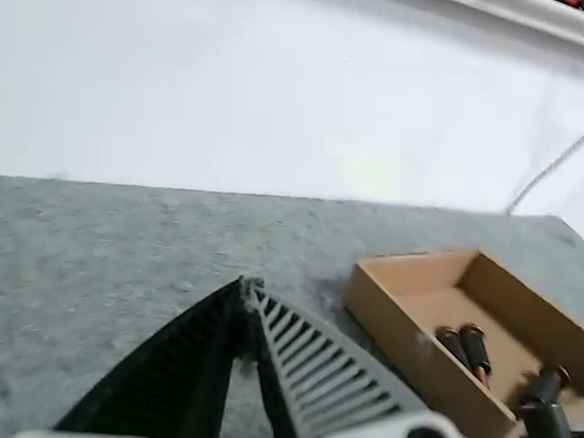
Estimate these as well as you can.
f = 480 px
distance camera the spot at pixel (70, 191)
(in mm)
413 millimeters
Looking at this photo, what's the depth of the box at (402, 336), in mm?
333 millimeters
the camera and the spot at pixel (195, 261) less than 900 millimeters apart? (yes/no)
Yes
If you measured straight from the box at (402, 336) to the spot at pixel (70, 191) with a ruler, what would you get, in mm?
298 millimeters
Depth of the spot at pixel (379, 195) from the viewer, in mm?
605 millimeters
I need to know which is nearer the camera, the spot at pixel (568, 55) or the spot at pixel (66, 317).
The spot at pixel (66, 317)
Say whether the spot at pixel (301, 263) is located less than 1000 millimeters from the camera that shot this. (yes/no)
Yes
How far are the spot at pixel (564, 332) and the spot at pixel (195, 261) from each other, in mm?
295 millimeters
